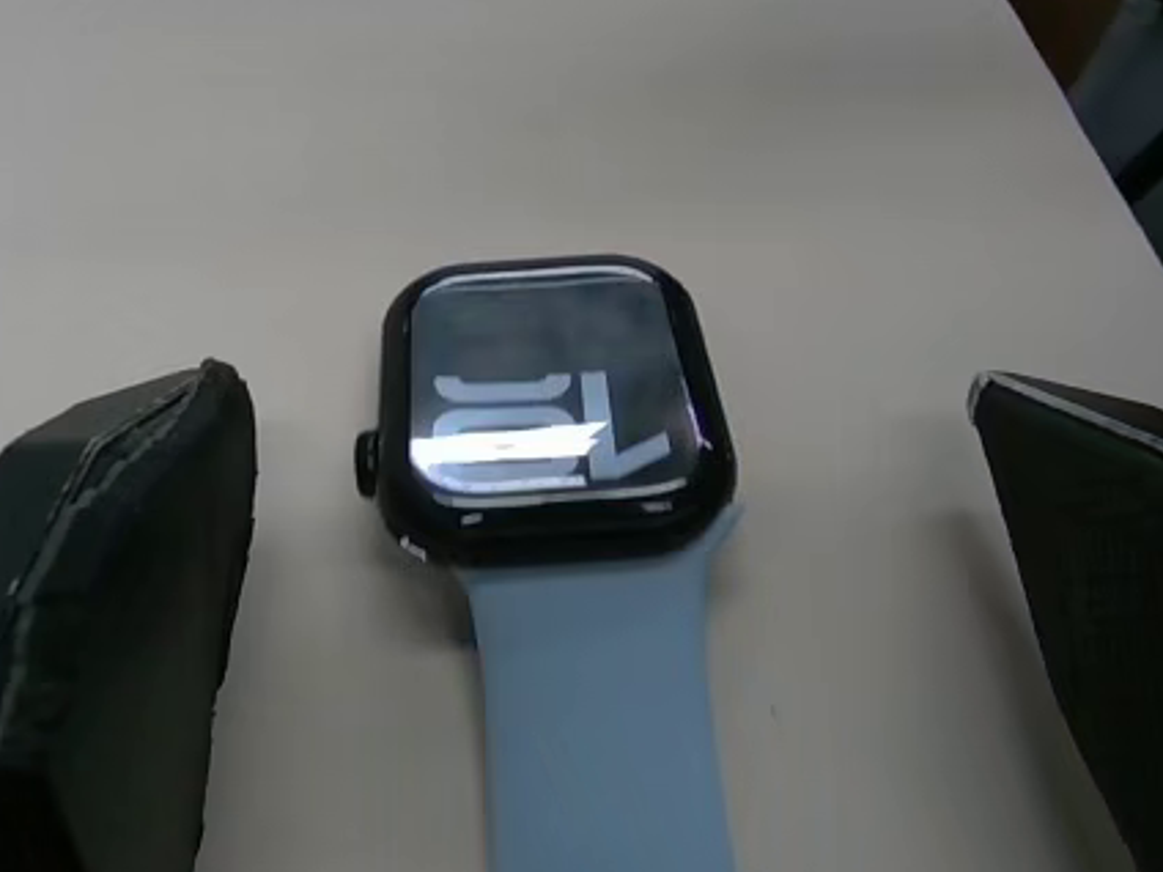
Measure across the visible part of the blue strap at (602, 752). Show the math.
True span ≈ 1.9 cm
Opposite edges: (487, 757), (715, 749)
Span in pixels = √((715 - 487)² + (757 - 749)²) = 228 px
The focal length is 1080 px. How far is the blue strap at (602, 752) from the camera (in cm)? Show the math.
Distance from the camera = focal length × true span / span in pixels = 1080 × 1.9 / 228 = 9.0 cm
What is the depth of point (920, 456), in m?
0.11
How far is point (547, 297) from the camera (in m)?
0.12
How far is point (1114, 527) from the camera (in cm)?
7.7
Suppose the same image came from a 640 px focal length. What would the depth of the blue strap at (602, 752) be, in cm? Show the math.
Distance from the camera = focal length × true span / span in pixels = 640 × 1.9 / 228 = 5.3 cm
